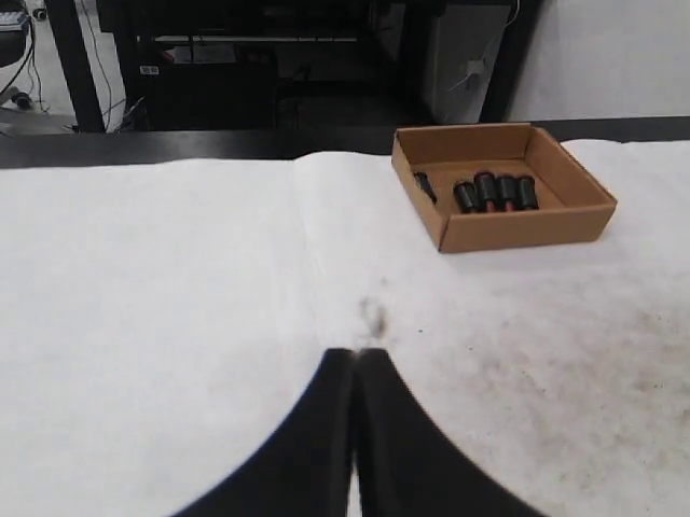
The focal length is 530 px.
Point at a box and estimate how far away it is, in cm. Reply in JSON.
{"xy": [561, 210], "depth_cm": 44.5}
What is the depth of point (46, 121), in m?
1.800
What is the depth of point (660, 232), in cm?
49.9
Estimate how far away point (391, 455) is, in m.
0.075
